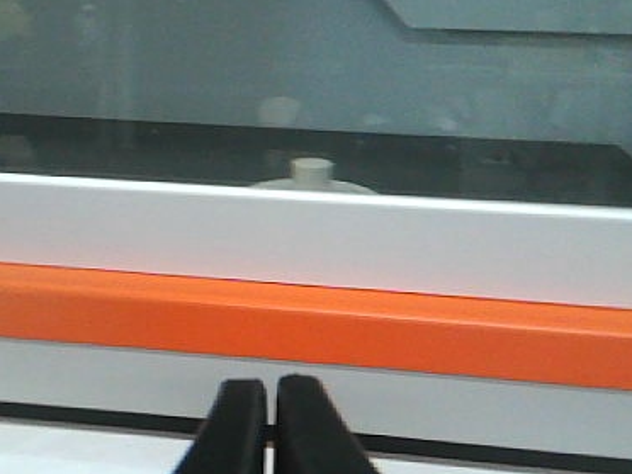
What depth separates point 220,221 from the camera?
13.19 inches

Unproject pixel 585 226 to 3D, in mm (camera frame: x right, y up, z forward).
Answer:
(100, 4, 320)

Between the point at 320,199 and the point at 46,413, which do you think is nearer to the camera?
the point at 320,199

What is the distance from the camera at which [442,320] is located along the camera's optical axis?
1.042 ft

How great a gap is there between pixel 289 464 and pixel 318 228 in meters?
0.242

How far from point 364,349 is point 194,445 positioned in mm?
232

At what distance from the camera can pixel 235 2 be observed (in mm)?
962

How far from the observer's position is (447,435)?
352mm

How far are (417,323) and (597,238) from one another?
7.4 cm

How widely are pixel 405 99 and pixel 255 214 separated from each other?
0.639 metres

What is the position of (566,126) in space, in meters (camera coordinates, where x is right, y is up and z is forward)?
(0.250, 0.110, 0.855)

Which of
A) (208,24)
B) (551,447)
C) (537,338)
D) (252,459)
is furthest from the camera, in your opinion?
(208,24)

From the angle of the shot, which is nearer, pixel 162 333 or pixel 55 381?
pixel 162 333

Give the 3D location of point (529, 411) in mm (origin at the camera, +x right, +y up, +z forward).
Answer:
(85, -70, 341)

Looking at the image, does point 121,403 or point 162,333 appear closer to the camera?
point 162,333

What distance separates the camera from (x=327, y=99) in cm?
95.2

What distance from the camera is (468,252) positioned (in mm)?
329

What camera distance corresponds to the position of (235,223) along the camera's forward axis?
1.098 ft

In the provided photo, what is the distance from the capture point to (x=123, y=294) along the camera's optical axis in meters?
0.325

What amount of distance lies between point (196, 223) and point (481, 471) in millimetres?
153

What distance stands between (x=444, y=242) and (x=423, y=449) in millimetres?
93

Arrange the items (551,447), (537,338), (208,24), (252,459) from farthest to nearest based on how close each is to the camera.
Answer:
(208,24), (551,447), (537,338), (252,459)

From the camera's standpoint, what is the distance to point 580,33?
92.5 cm
